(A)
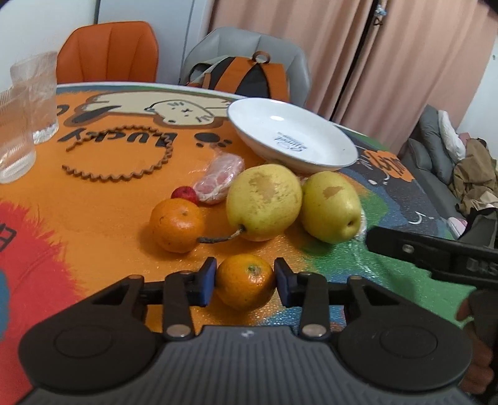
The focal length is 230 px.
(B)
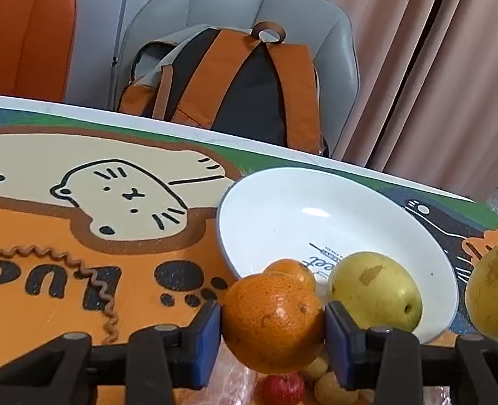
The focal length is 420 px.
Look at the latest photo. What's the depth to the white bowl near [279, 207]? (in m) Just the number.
0.369

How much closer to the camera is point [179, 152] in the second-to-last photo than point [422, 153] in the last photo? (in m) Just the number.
1.471

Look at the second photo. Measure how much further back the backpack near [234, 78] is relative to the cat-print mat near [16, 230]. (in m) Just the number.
0.419

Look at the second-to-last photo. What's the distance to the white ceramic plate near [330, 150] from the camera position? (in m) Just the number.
0.362

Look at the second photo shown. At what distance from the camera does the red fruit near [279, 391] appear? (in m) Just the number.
0.228

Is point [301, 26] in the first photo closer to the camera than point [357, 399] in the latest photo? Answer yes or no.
no

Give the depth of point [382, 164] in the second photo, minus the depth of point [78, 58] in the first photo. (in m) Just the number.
1.138

